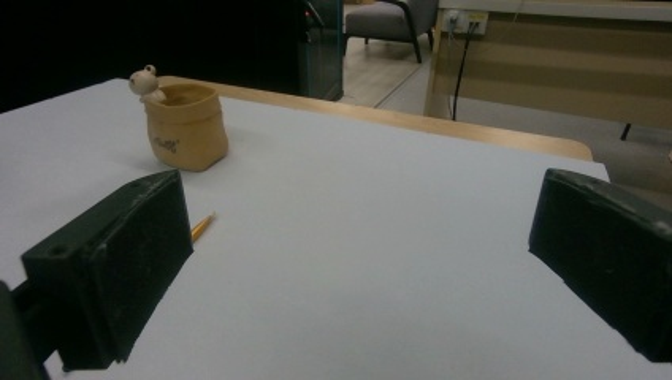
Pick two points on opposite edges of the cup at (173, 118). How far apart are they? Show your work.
Actual size ≈ 8.4 cm
Endpoints: (146, 128), (219, 102)
Size in pixels = √((219 − 146)² + (128 − 102)²) = 77 px
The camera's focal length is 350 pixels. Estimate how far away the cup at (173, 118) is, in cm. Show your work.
Depth = focal length × actual size ÷ size in pixels = 350 × 8.4 ÷ 77 = 38.2 cm
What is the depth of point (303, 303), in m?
0.238
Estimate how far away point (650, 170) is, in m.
1.636
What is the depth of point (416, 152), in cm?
41.1
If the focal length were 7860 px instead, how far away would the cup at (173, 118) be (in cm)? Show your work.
Depth = focal length × actual size ÷ size in pixels = 7860 × 8.4 ÷ 77 = 857.5 cm
